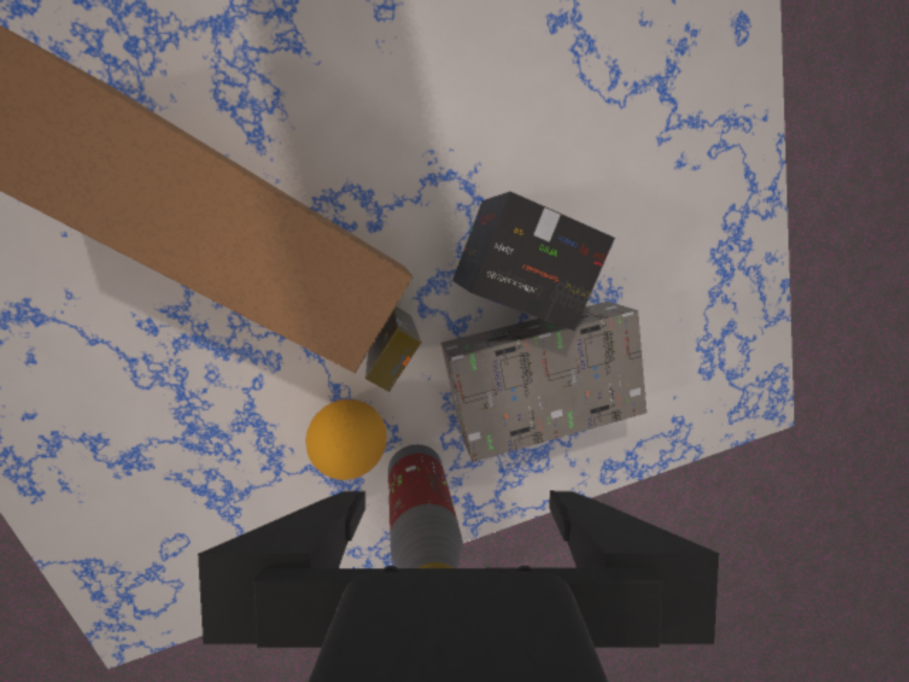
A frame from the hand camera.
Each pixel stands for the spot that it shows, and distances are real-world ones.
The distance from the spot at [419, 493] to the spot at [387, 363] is 10.0 cm.
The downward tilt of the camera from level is 73 degrees.
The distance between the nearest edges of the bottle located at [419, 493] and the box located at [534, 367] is 2.5 cm.
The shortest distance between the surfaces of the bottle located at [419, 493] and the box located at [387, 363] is 8.0 cm.
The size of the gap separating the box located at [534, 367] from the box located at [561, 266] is 0.6 cm.
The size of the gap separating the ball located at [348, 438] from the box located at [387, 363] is 3.5 cm.
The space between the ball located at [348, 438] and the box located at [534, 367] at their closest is 5.5 cm.
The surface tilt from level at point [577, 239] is 0 degrees.
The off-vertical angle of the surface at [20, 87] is 90 degrees.
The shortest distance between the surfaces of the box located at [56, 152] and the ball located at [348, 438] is 3.8 cm.
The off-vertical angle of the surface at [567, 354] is 90 degrees.
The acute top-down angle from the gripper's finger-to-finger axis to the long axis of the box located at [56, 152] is 33 degrees.
